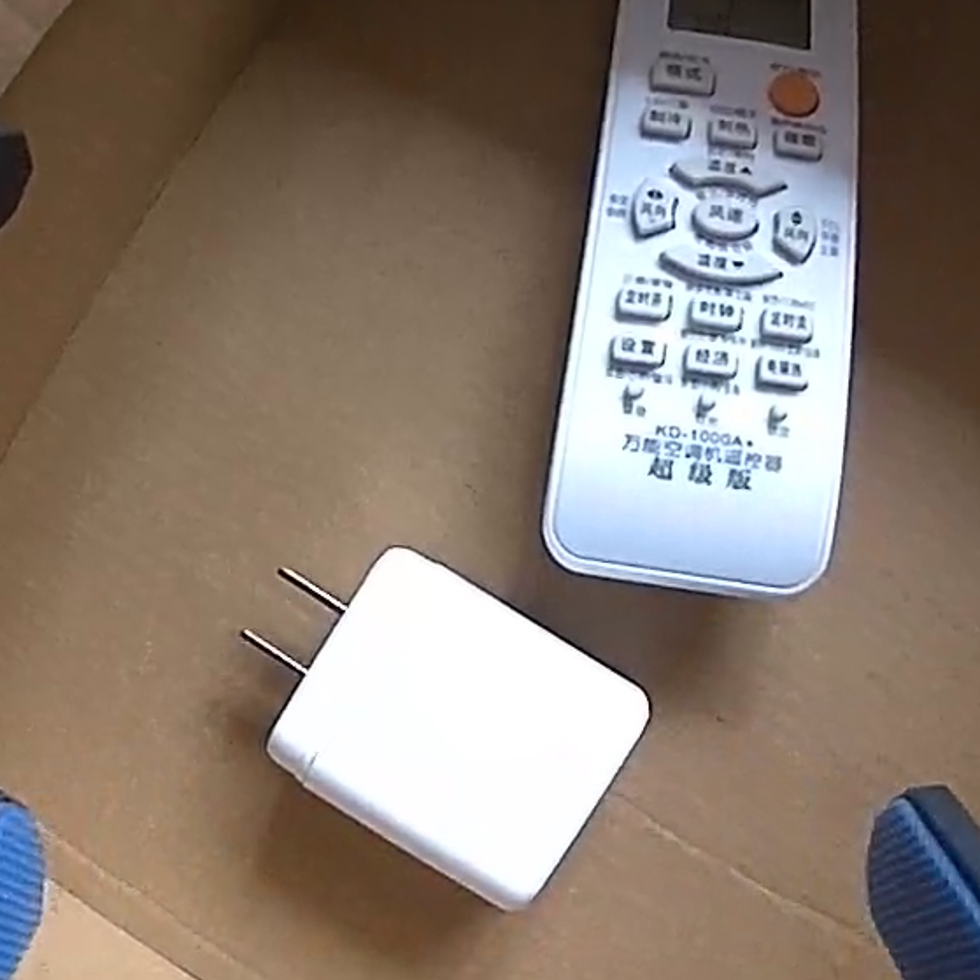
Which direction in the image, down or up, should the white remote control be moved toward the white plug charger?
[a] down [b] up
a
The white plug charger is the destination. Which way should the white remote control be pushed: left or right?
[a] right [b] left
b
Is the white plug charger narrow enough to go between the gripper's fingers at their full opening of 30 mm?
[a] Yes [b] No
b
